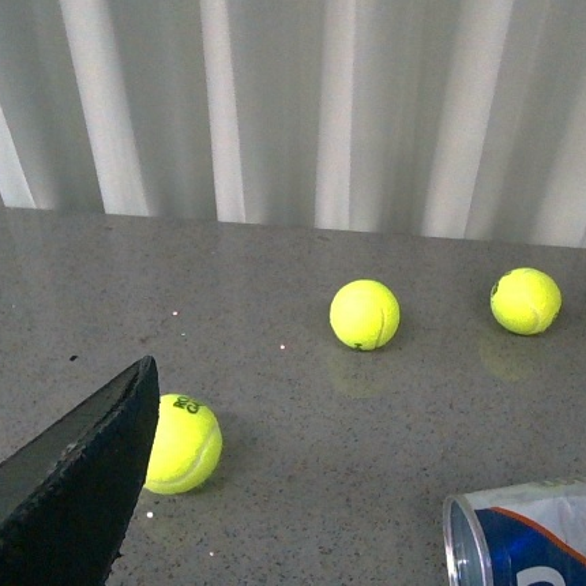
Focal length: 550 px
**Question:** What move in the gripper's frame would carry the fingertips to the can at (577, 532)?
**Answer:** 12.1 centimeters right / 18.9 centimeters down / 9.5 centimeters forward.

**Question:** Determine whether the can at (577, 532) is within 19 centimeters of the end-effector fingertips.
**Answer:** No.

